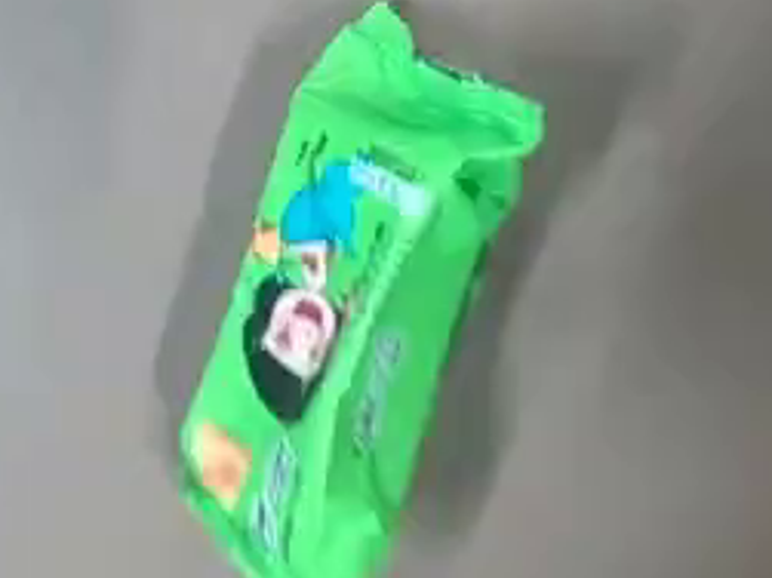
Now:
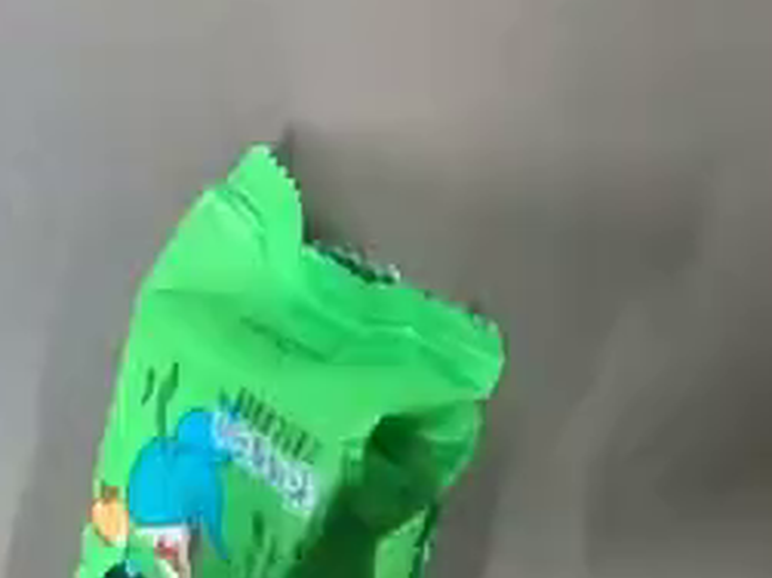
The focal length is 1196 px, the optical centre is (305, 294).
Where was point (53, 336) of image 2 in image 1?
[223, 122]
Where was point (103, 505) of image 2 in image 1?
[261, 235]
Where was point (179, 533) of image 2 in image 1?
[319, 246]
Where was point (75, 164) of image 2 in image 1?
[250, 1]
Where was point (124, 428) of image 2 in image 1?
[281, 182]
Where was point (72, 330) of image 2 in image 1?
[237, 118]
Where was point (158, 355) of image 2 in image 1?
[310, 130]
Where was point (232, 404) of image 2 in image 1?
[365, 154]
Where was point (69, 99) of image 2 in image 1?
out of view
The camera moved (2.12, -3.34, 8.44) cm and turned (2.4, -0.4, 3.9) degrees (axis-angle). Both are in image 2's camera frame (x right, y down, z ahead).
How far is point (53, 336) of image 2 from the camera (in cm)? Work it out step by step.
Same point in image 1: (223, 122)
Lens distortion: small
Without the rotation = (223, 122) rotated by (-2.4, 0.4, -3.9) degrees = (222, 179)
Disparity in x = 222 - 53 = 169 px
Pixels from centre = 222 - 305 = -83 px
Depth = (focal length · move right - pixels from centre · move ahead) / disparity = (1196 · 2.12 - (-83) · 8.44) / 169 = (2535.52 - (-700.52)) / 169 = 3236.04 / 169 = 19.1 cm
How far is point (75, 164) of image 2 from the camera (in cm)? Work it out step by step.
Same point in image 1: (250, 1)
Lens distortion: small
Without the rotation = (250, 1) rotated by (-2.4, 0.4, -3.9) degrees = (241, 58)
Disparity in x = 241 - 75 = 166 px
Pixels from centre = 241 - 305 = -64 px
Depth = (focal length · move right - pixels from centre · move ahead) / disparity = (1196 · 2.12 - (-64) · 8.44) / 166 = (2535.52 - (-540.16)) / 166 = 3075.68 / 166 = 18.5 cm
